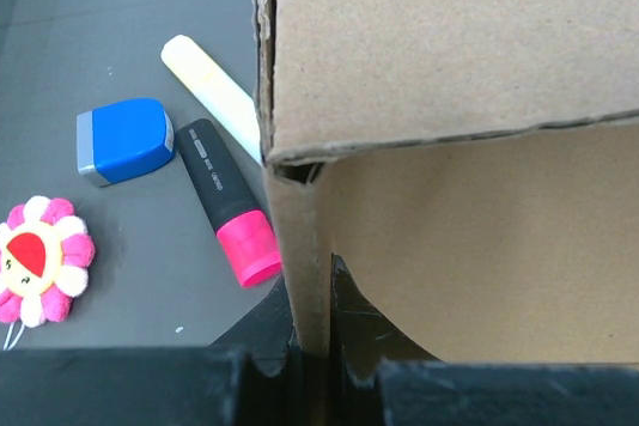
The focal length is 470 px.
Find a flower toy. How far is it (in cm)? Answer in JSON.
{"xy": [41, 257], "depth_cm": 24.2}
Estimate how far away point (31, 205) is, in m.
0.255
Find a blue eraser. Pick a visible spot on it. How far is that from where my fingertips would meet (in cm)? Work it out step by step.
Where the fingertips would meet: pixel (317, 268), depth ≈ 14.9 cm
Blue eraser: pixel (126, 135), depth ≈ 26.6 cm
Forward = object depth - fingertip depth = 26.6 - 14.9 = 11.7 cm
Right of the fingertips ≈ -10.9 cm
Down from the fingertips ≈ -6.0 cm
Distance = √(forward² + right² + down²) = √(11.7² + (-10.9)² + (-6.0)²) = 17.1 cm
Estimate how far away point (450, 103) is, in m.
0.064
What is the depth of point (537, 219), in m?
0.151
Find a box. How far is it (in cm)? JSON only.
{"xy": [474, 93], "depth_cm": 6.4}
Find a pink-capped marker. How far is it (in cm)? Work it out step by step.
Location: (241, 225)
Opposite edges: (206, 212), (250, 191)
Span in the image = √((250 - 206)² + (212 - 191)²) = 49 px
True span ≈ 2.6 cm
Distance = focal length · true span / span in the image = 470 · 2.6 / 49 = 24.9 cm
